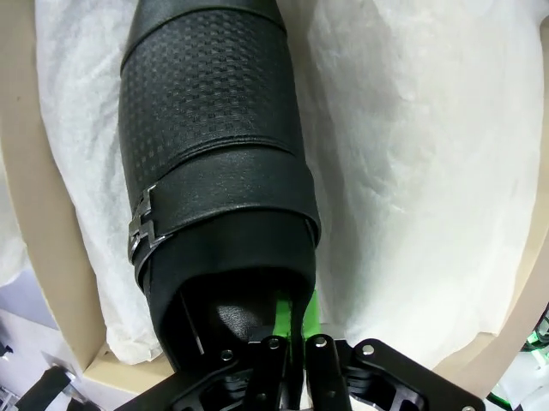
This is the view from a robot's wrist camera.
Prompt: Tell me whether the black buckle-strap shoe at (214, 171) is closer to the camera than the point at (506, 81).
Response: Yes

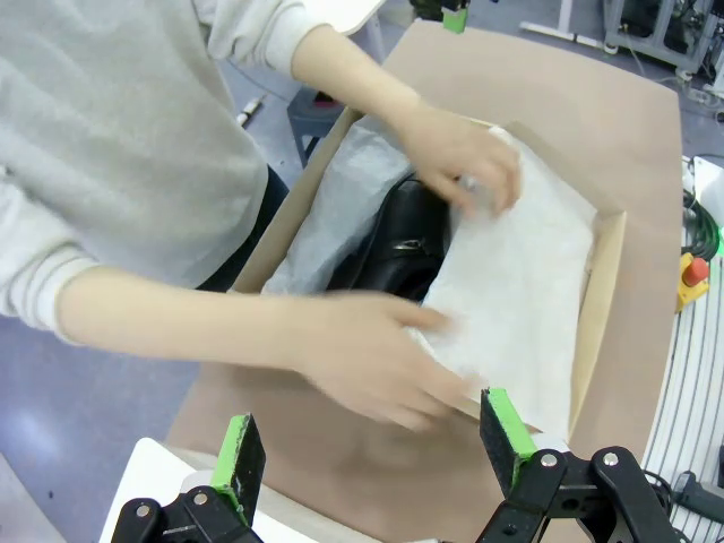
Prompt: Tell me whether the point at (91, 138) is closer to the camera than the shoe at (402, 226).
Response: Yes

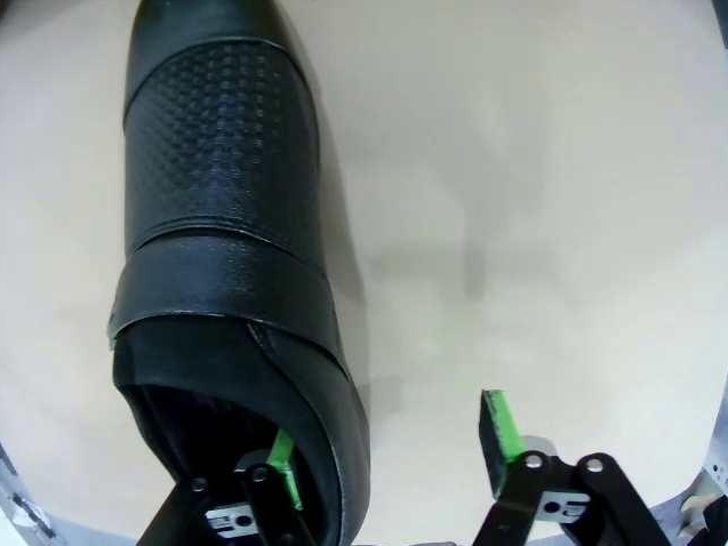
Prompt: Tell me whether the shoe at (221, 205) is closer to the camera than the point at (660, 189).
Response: Yes

